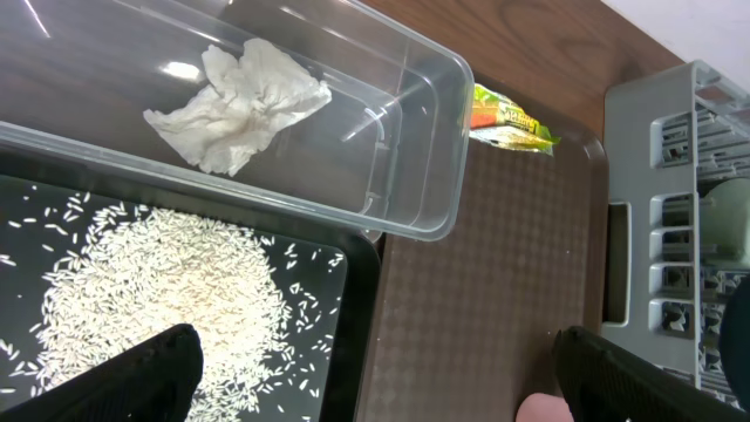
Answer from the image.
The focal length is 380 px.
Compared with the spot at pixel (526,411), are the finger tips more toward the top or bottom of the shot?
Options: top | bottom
top
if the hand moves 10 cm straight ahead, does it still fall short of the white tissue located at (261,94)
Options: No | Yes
Yes
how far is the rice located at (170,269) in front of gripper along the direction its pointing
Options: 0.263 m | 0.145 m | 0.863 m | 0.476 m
0.145 m
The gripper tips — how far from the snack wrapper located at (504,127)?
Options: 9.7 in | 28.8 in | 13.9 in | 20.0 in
13.9 in
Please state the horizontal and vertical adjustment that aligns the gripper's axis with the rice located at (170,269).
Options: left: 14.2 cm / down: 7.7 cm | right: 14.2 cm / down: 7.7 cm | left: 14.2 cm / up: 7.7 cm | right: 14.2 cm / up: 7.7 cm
left: 14.2 cm / down: 7.7 cm
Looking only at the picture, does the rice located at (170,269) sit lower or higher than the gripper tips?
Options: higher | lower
higher
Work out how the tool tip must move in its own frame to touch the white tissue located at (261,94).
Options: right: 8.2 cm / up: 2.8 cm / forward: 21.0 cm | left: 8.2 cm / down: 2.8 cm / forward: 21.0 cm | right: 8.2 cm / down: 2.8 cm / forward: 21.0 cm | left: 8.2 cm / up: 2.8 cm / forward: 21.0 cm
left: 8.2 cm / up: 2.8 cm / forward: 21.0 cm
